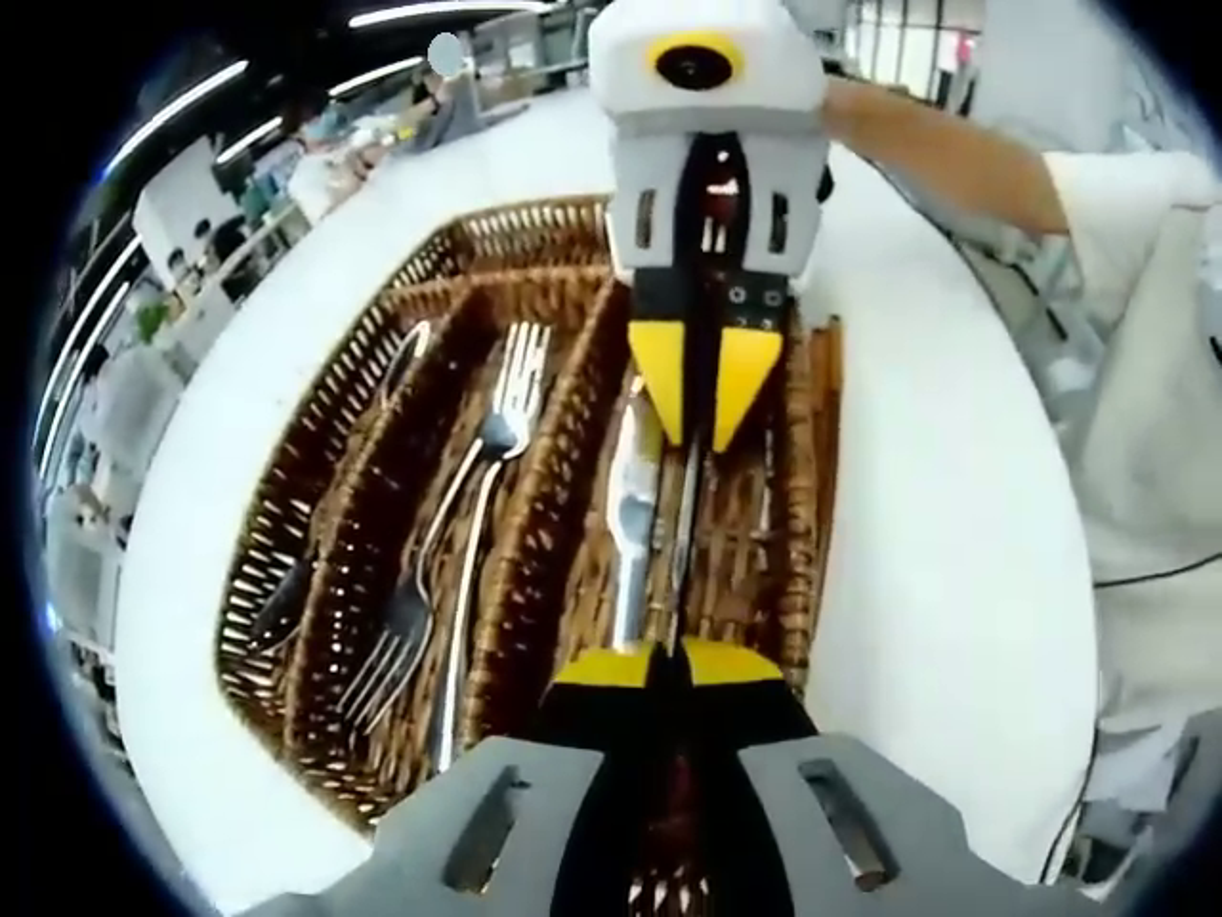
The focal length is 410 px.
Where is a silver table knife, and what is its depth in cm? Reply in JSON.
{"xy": [638, 447], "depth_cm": 16.9}
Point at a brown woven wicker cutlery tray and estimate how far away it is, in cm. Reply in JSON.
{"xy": [363, 469], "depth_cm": 14.0}
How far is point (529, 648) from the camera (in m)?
0.121
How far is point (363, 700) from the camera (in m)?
0.120
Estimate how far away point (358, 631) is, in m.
0.130
